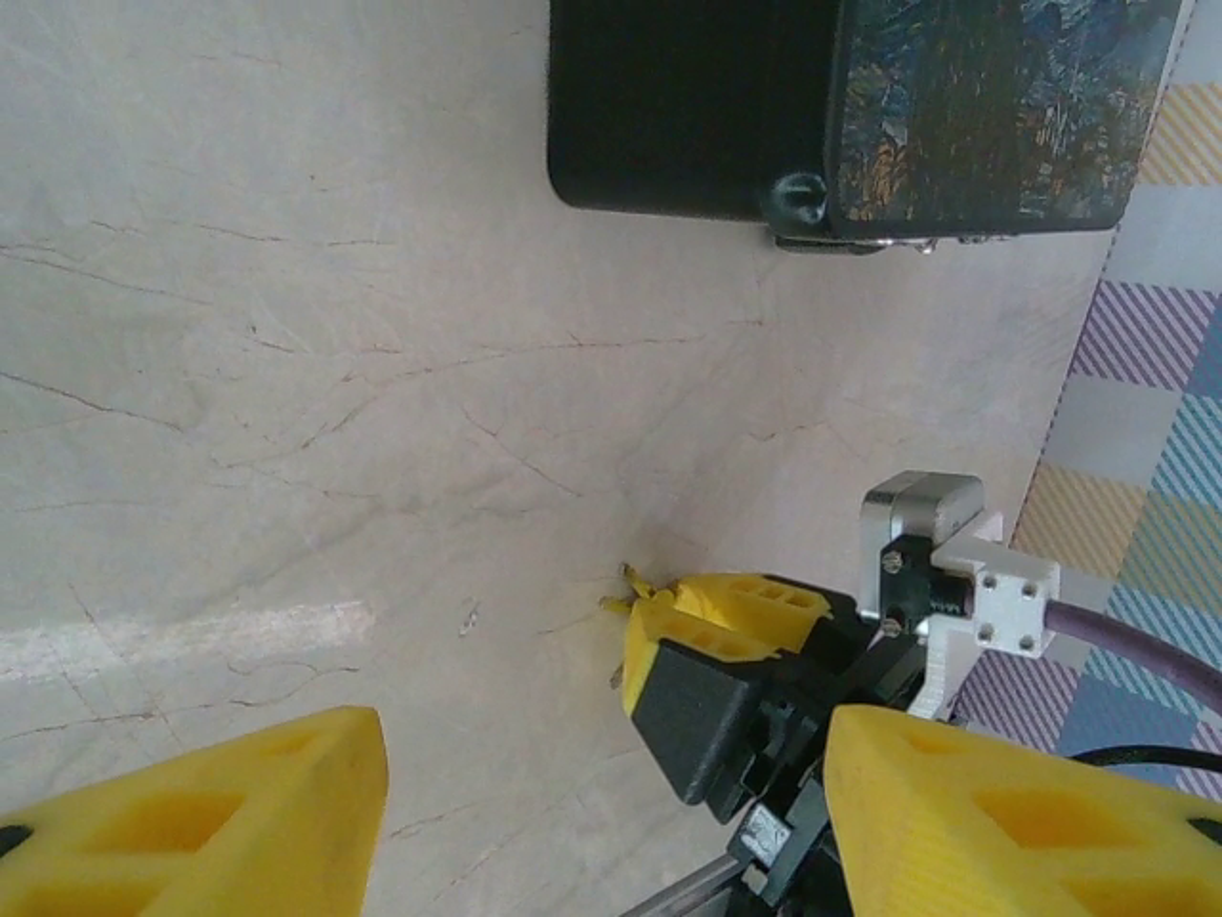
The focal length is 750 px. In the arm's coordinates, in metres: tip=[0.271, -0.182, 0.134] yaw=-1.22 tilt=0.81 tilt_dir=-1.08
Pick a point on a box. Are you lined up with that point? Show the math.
Box: at (841, 98)
Spot straight below the gripper: (231, 494)
Gap right in the picture ≈ 0.093 m
Gap up in the picture ≈ 0.081 m
Picture right, in the arm's axes = (cos(yaw), sin(yaw)) = (cos(-1.22), sin(-1.22)) = (0.344, -0.939)
Picture up, in the arm's axes = (-sin(yaw), cos(yaw)) = (0.939, 0.344)
Move = gap right × picture right + gap up × picture up = 0.093 × (0.344, -0.939) + 0.081 × (0.939, 0.344) = (0.108, -0.059) m
Target = tip + move = (0.271, -0.182) + (0.108, -0.059) = (0.379, -0.241) m
Length of the move = √(0.108² + (-0.059)²) = 0.123 m
Lined up (within 0.02 m)? 0.123 ≥ 0.02, so no
